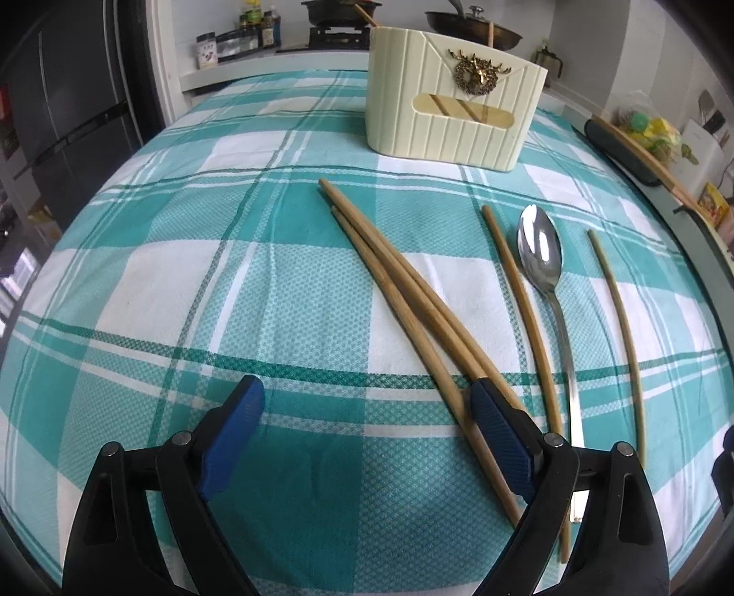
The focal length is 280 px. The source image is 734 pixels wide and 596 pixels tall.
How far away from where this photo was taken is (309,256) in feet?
0.529

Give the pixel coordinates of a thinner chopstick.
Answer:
[623, 318]

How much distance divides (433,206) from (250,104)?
377mm

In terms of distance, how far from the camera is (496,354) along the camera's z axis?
0.427 feet

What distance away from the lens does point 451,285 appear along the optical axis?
155mm

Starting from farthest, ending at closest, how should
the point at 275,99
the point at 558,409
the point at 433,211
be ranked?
the point at 275,99 → the point at 433,211 → the point at 558,409

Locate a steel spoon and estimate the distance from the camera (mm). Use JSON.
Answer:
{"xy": [541, 252], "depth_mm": 158}

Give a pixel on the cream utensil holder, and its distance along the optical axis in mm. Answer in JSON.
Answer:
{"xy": [454, 106], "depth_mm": 193}

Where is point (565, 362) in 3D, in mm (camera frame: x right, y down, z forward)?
(114, 33, 129)

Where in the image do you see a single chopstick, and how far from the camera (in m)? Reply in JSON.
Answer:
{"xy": [518, 294], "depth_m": 0.151}

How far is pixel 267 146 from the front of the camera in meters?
0.246

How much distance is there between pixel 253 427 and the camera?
3.84 inches

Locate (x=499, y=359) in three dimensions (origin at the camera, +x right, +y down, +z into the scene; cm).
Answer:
(6.7, 2.8, 12.9)

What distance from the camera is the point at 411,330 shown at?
0.444 ft

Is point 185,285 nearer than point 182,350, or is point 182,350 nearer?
point 182,350

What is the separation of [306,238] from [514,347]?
0.135 m

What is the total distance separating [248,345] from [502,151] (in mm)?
275

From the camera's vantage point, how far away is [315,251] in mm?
164

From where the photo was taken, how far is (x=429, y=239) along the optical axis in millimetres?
175

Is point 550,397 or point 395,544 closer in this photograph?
point 395,544

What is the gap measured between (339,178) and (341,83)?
0.386 metres
